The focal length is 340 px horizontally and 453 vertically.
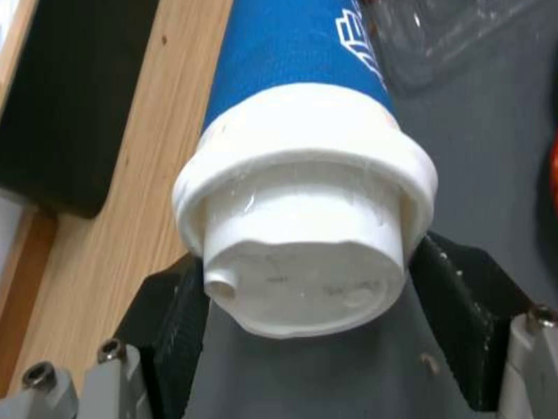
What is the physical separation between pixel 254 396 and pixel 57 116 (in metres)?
0.208

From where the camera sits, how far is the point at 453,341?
105mm

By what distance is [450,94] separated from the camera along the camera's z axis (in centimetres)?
16.0

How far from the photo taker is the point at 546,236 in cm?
13.0

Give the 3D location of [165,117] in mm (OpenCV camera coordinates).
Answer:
(-91, -55, 275)

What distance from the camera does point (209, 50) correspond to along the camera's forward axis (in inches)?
10.45

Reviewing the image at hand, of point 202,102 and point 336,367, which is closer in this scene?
point 336,367

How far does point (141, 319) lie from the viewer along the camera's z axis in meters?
0.098

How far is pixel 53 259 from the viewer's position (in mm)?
303

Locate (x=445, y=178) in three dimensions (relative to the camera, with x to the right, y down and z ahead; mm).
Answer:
(75, -10, 154)

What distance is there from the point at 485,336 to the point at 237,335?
13.2cm

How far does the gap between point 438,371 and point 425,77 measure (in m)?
0.104

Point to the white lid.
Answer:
(304, 263)

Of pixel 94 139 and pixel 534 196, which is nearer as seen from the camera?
pixel 534 196

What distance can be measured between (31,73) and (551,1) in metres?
0.300

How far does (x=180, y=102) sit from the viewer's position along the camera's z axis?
0.269 m

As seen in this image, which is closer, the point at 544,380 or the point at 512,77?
the point at 544,380

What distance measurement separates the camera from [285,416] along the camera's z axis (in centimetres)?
16.6
